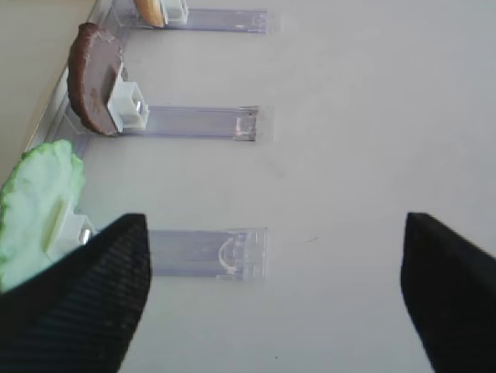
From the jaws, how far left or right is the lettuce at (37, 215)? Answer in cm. 14 cm to the left
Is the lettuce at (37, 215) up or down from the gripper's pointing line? down
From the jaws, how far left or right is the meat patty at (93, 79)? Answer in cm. 14 cm to the left
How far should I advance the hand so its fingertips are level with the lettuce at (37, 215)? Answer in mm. 134 mm
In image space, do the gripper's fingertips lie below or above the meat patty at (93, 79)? below
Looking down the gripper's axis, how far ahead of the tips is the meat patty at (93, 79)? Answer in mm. 239 mm
